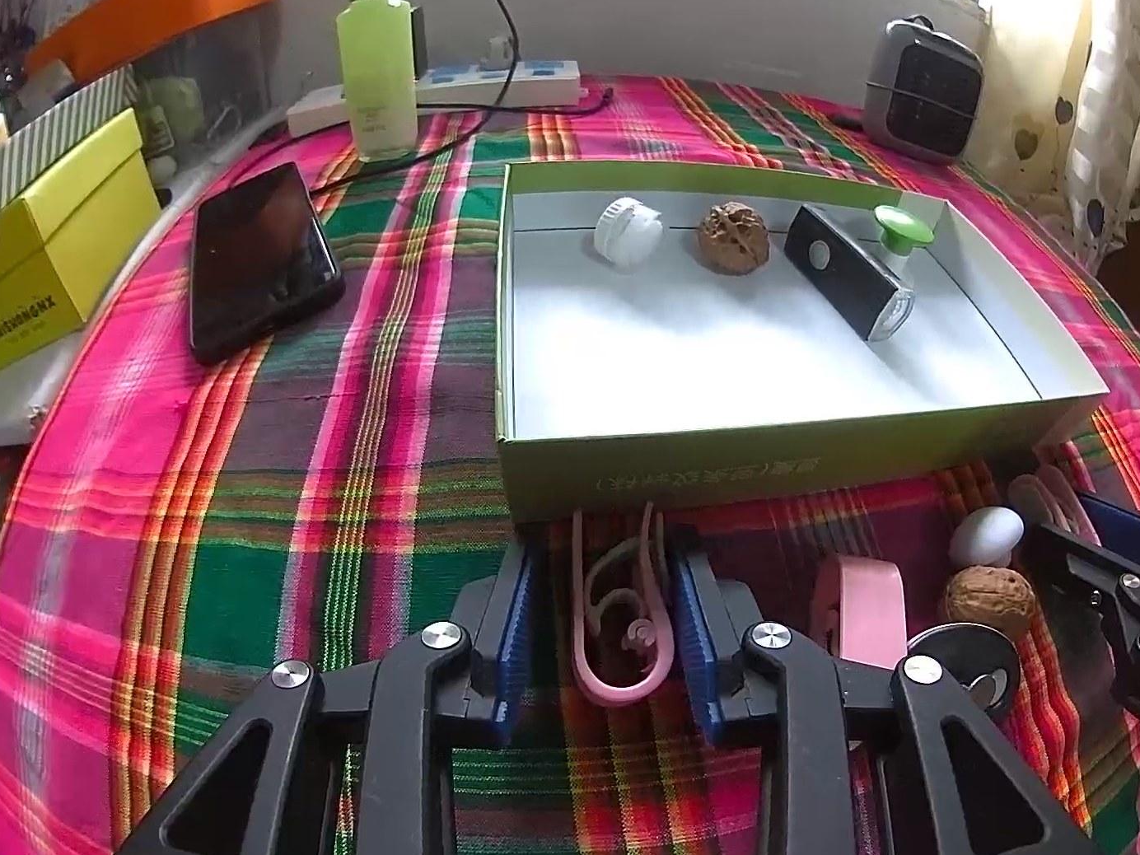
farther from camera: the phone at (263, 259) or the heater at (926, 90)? Of the phone at (263, 259) and the heater at (926, 90), the more distant from the viewpoint is the heater.
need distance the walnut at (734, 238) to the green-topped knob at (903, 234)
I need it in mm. The walnut at (734, 238) and the green-topped knob at (903, 234) sit about 85 millimeters from each other.
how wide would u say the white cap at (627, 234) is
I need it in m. The span of the white cap at (627, 234) from edge to edge is 0.026 meters.
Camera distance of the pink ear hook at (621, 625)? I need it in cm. In camera coordinates, the pink ear hook at (621, 625) has a depth of 11.7 centimeters.
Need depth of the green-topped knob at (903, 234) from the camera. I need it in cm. The green-topped knob at (903, 234) sits 19.3 centimeters from the camera.
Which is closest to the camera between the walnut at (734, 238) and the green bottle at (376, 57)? Looking at the walnut at (734, 238) and the green bottle at (376, 57), the camera sits closer to the walnut.
